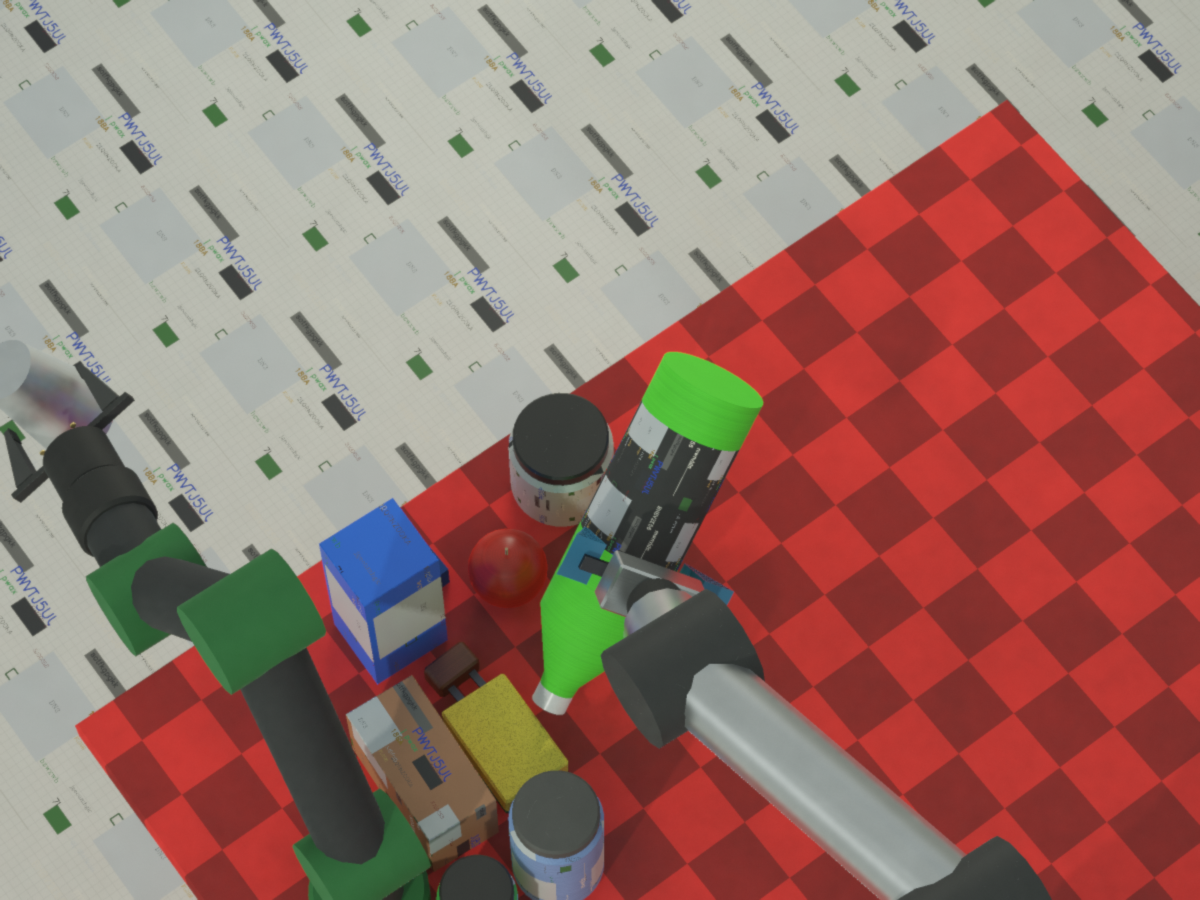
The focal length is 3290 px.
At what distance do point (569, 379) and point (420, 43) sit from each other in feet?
1.511

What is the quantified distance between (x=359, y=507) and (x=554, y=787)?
0.981 m

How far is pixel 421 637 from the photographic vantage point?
2726 millimetres

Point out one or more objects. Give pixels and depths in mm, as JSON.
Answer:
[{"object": "box", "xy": [423, 771], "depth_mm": 2633}, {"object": "charger", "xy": [453, 671], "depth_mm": 2730}]

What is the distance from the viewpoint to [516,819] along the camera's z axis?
8.401 ft

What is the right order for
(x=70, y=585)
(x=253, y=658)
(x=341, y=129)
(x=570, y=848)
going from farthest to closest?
(x=341, y=129)
(x=70, y=585)
(x=570, y=848)
(x=253, y=658)

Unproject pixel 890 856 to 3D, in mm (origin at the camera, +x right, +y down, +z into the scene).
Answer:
(206, 288, 2333)

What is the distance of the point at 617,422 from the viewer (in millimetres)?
2855

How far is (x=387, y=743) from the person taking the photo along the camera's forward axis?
2.644 metres

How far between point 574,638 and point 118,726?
39.7 cm

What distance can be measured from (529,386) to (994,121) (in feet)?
2.503

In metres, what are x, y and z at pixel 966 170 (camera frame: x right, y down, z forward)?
(0.330, -0.251, 2.961)

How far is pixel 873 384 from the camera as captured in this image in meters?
2.870

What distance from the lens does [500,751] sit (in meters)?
2.696

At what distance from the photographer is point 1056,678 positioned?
275.3cm

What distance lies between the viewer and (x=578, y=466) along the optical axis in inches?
107.57

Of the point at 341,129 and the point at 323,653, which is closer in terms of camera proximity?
the point at 323,653

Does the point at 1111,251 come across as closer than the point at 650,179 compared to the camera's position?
Yes
